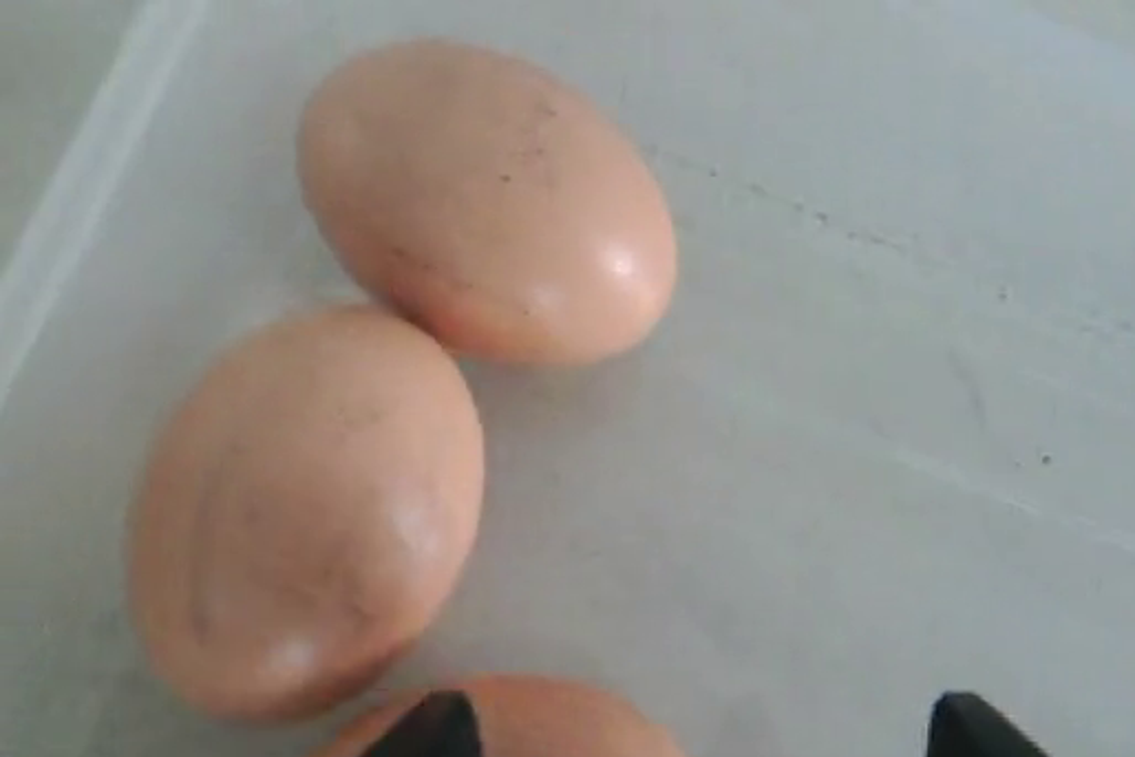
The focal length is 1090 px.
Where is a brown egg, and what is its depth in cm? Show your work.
Location: (305, 508)
Opposite edges: (181, 692), (427, 336)
Apparent size = √((427 − 181)² + (692 − 336)²) = 433 px
Actual size ≈ 5.2 cm
Depth = focal length × actual size ÷ apparent size = 1090 × 5.2 ÷ 433 = 13.1 cm
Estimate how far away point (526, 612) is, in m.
0.17
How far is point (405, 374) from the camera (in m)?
0.14
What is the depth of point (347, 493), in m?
0.13
